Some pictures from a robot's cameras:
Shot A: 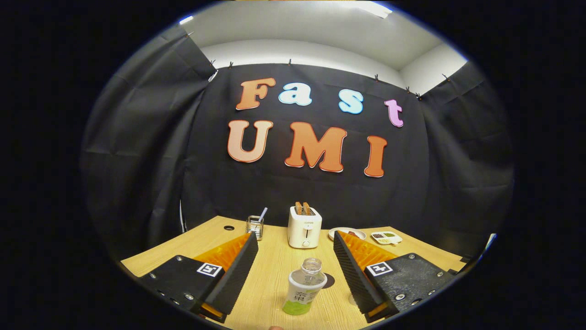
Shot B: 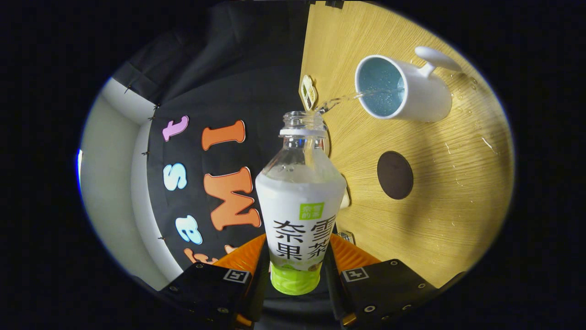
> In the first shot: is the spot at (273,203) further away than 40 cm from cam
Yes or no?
yes
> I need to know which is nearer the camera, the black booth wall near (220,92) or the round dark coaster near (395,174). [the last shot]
round dark coaster
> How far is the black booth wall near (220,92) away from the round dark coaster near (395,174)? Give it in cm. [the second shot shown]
114.0
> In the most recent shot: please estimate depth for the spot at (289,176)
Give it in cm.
8.3
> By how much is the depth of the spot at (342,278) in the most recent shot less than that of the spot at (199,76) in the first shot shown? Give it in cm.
71.6
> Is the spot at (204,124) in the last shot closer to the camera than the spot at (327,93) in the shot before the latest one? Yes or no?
yes
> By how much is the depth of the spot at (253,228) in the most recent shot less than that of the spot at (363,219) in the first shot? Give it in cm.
12.9
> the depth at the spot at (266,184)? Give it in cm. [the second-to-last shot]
84.8
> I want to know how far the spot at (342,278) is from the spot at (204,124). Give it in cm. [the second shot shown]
105.5
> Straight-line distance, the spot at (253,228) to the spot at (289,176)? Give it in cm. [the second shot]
76.5
